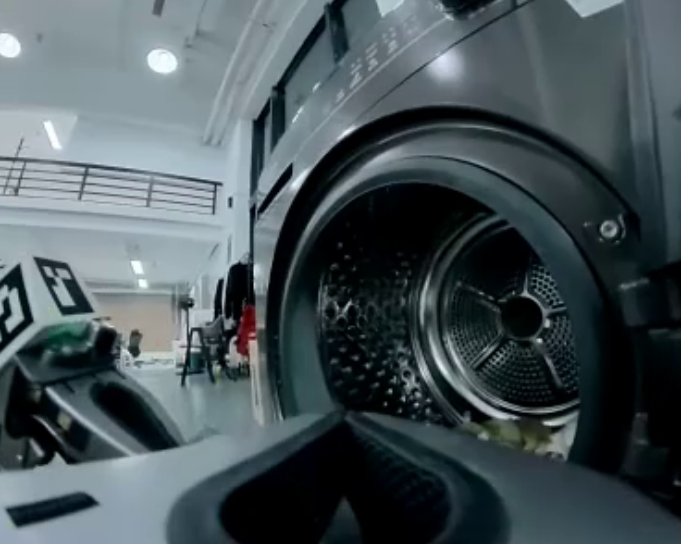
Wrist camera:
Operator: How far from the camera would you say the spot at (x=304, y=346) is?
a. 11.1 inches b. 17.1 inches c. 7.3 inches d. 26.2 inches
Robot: b
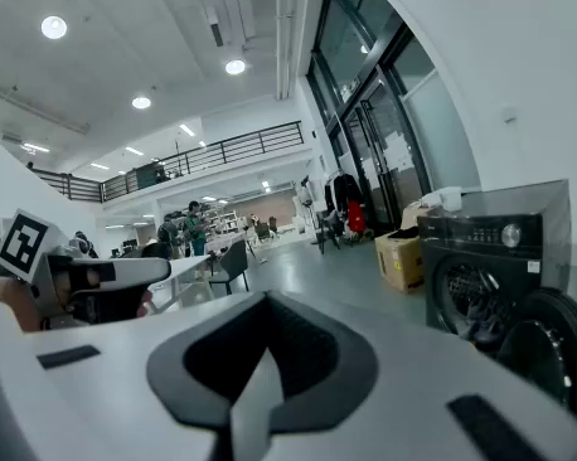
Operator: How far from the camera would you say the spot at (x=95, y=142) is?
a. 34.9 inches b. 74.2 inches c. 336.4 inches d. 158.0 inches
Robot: d
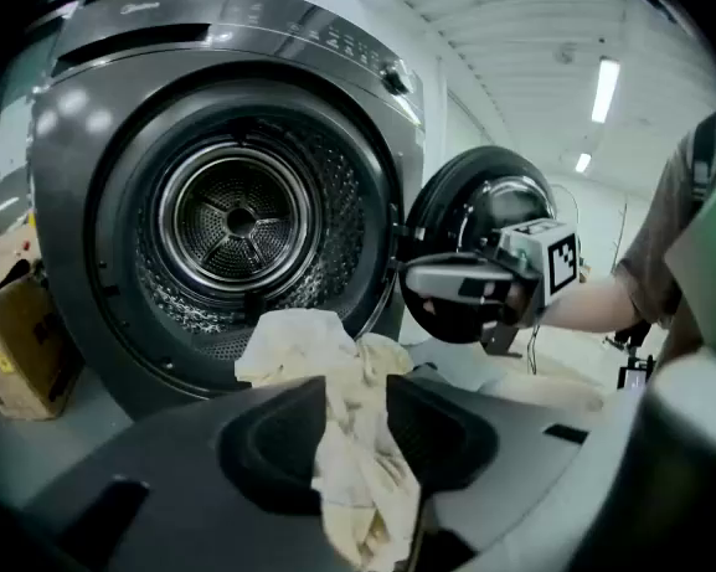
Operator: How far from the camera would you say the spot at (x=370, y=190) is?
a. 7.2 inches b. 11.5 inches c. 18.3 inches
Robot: b
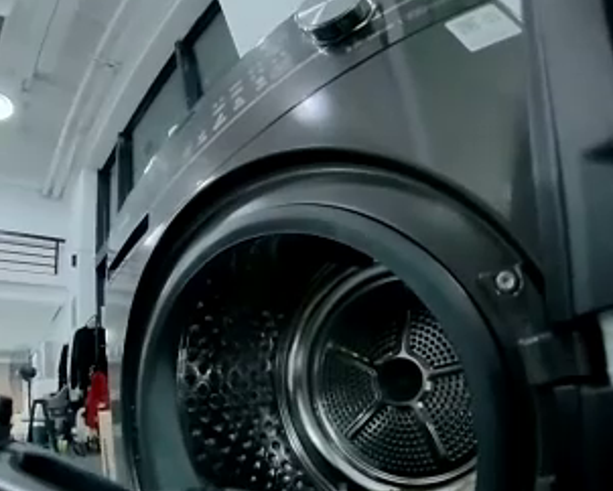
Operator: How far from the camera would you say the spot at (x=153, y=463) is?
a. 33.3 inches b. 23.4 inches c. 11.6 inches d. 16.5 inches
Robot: c
